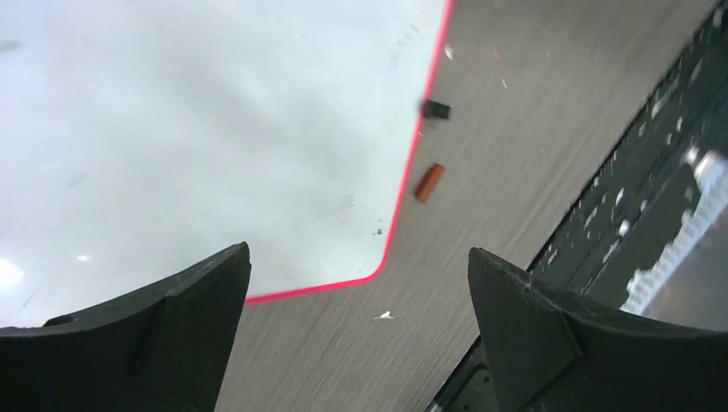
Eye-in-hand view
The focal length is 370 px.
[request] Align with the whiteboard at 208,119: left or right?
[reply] left
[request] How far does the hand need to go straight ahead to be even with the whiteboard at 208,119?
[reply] approx. 3.9 inches
